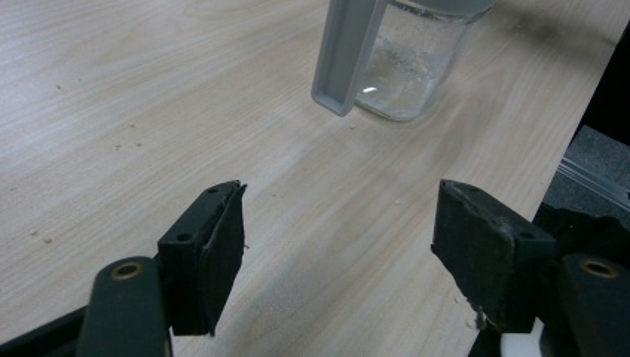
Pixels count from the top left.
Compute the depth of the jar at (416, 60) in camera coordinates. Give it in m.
Maybe 0.161 m.

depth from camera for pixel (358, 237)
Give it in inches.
I'd estimate 5.7 in.

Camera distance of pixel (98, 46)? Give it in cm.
19.6 cm from the camera.

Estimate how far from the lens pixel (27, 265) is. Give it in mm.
About 119 mm.

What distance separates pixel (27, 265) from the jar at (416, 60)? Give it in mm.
Looks like 188 mm.

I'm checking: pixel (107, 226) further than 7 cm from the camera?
Yes

